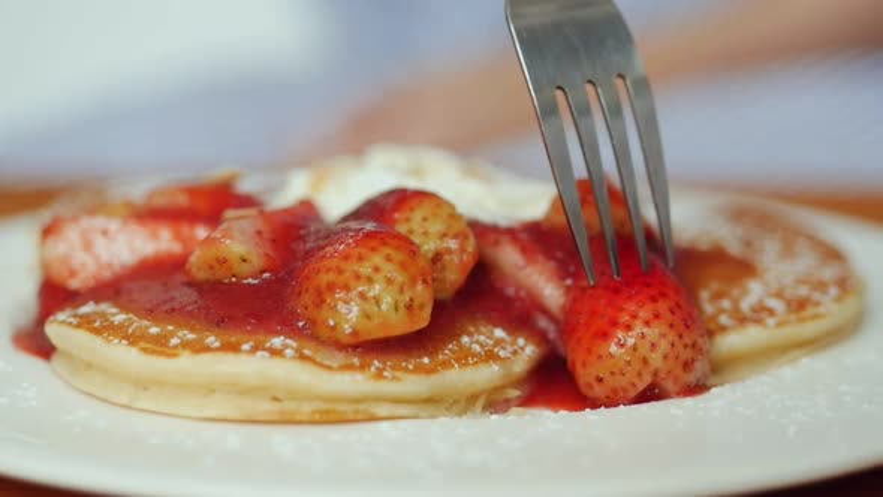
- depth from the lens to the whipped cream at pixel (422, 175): 34.6cm
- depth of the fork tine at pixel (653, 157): 30.8cm
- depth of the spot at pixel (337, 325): 27.3cm
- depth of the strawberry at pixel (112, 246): 32.1cm
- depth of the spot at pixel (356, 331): 27.2cm
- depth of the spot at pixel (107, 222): 32.5cm
